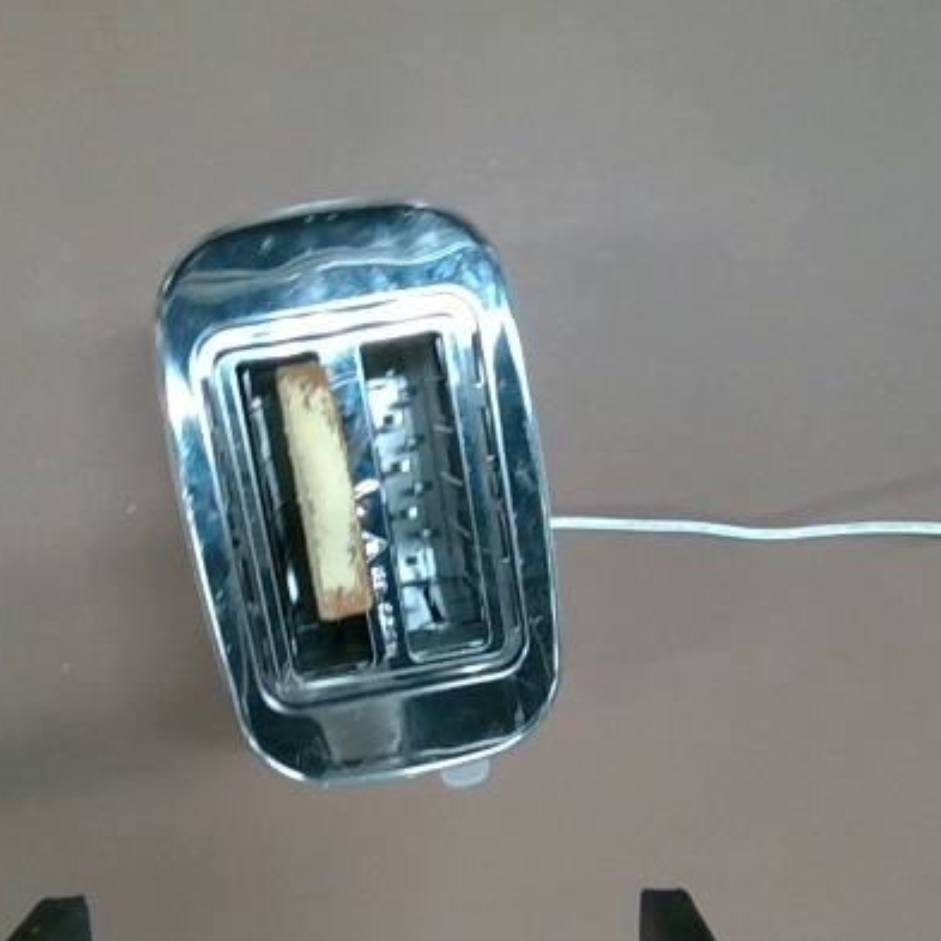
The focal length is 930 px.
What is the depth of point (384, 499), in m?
0.40
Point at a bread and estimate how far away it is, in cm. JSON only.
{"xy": [324, 482], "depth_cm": 38.5}
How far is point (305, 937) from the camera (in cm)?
62.4
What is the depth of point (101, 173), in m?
0.53
